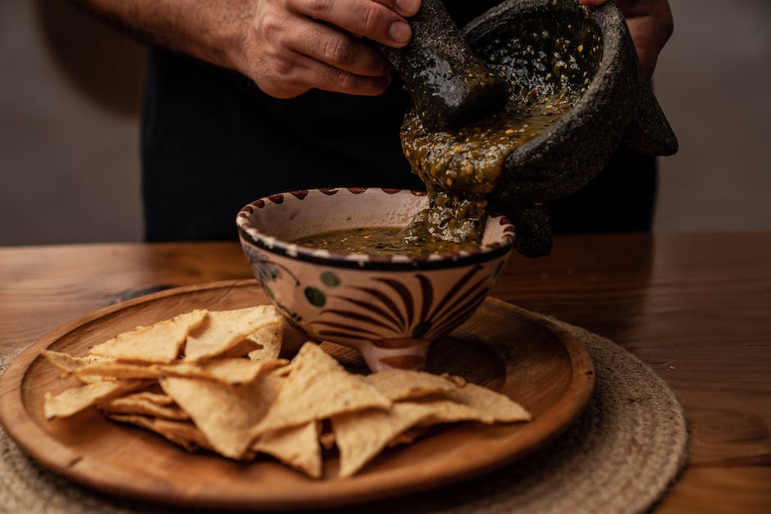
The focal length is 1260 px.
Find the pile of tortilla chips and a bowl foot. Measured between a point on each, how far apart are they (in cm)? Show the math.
Pile of tortilla chips: pixel (263, 391), depth ~ 69.9 cm
Bowl foot: pixel (395, 356), depth ~ 74.5 cm
Difference in the image plane ~ 7.6 cm
Depth difference = 74.5 - 69.9 = 4.6 cm
Straight-line distance = sqrt(difference in the image plane**2 + depth difference**2) = sqrt(7.6**2 + 4.6**2) = 8.9 cm
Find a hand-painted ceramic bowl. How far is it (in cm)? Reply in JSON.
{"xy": [367, 281], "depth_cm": 70.2}
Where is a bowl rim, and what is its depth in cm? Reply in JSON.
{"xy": [366, 259], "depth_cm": 69.6}
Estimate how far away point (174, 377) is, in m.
0.693
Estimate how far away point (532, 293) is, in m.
0.979
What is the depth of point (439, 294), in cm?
71.9
